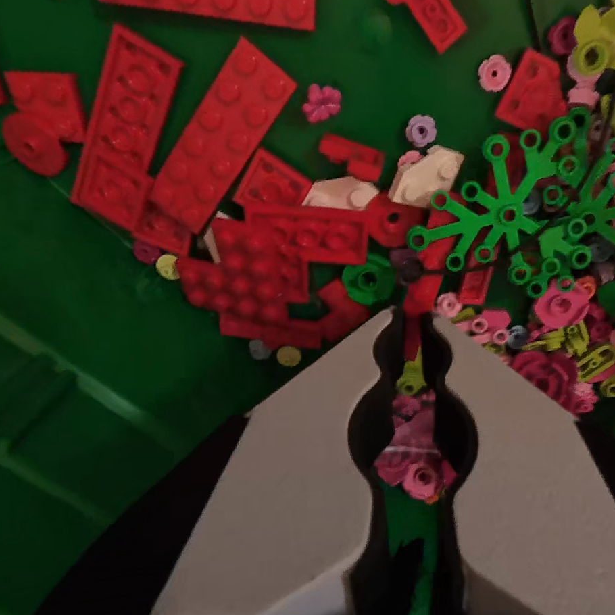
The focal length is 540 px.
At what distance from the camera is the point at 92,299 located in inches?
6.17

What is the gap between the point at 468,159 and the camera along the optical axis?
14.4 cm

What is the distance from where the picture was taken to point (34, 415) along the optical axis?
12.6 centimetres

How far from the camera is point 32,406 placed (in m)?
0.13

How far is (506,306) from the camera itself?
6.28 inches

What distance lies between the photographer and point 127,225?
0.542 feet

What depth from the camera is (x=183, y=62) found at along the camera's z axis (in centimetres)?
15.0

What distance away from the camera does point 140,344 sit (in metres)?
0.16
